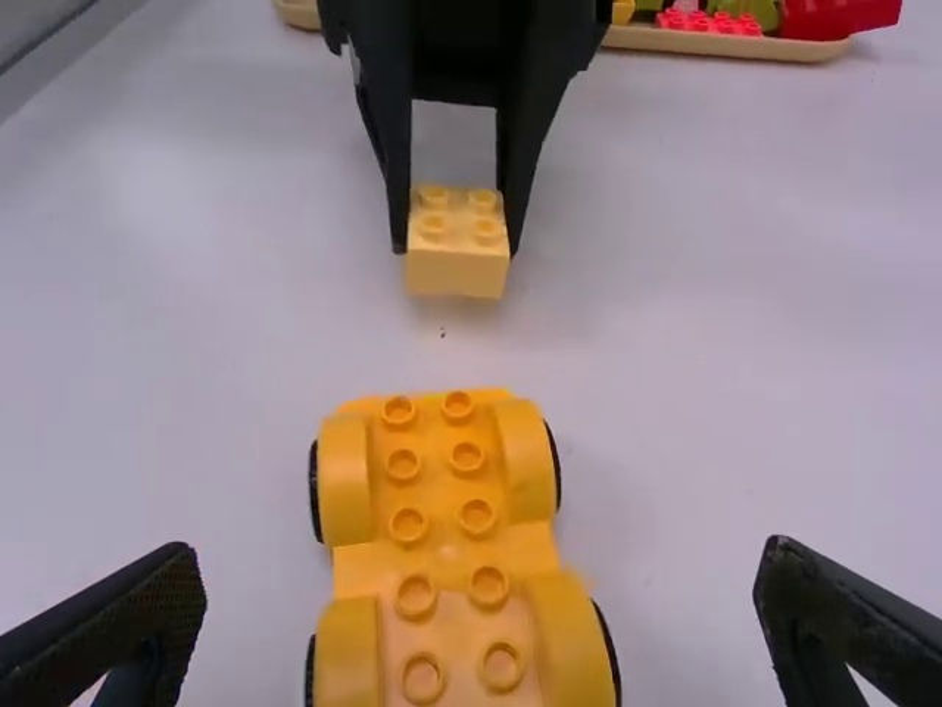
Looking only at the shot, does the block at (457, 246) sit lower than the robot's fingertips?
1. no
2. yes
1. no

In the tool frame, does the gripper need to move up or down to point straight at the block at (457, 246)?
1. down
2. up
2. up

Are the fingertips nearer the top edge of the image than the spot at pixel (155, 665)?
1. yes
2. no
1. yes

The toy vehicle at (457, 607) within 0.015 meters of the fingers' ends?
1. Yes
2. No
2. No

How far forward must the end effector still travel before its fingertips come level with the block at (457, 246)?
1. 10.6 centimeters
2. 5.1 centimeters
1. 10.6 centimeters

